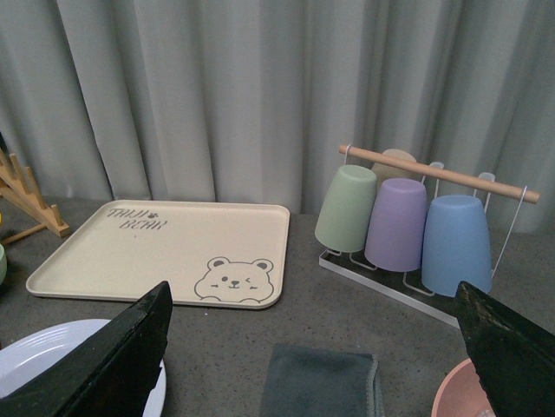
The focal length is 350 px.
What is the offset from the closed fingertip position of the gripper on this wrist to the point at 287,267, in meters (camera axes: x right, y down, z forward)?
(0.007, 0.063, 0.444)

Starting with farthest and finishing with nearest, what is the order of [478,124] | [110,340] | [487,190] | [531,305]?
[478,124] → [531,305] → [487,190] → [110,340]

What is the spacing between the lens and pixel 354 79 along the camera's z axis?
1.838 ft

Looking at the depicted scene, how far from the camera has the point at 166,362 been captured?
0.399 metres

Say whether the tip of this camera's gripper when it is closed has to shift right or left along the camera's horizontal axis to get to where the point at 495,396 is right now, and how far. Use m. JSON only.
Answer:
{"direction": "right", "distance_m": 0.046}

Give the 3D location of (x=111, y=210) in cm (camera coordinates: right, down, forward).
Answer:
(-34.0, -0.4, 70.2)

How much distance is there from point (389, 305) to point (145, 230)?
1.451 ft

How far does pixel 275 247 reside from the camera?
1.924ft

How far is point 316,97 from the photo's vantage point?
0.603 meters

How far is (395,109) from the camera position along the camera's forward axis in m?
0.611

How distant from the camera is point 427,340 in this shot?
42.0 cm

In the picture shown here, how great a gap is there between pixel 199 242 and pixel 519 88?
1.942 feet

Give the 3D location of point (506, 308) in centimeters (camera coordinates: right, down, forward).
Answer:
(5.8, 2.4, 8.6)

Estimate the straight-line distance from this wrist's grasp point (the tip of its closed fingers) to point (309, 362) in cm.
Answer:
31.7

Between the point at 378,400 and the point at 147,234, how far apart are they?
1.530ft

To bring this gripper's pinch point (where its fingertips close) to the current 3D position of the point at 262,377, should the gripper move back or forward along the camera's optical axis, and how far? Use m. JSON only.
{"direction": "forward", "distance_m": 0.280}

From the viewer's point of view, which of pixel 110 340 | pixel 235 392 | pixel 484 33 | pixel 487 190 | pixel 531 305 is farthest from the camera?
pixel 484 33

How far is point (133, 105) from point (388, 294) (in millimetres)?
544

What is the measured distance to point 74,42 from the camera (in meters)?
0.547

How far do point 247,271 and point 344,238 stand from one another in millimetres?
160

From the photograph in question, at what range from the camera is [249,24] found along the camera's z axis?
0.516m

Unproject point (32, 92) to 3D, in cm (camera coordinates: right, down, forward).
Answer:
(-44.1, -21.6, 61.5)

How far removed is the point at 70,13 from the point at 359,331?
62.7 cm

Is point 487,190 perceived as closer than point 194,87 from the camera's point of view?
Yes

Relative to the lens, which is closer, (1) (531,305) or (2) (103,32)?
(1) (531,305)

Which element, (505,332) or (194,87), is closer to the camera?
(505,332)

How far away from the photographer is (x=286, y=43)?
537 mm
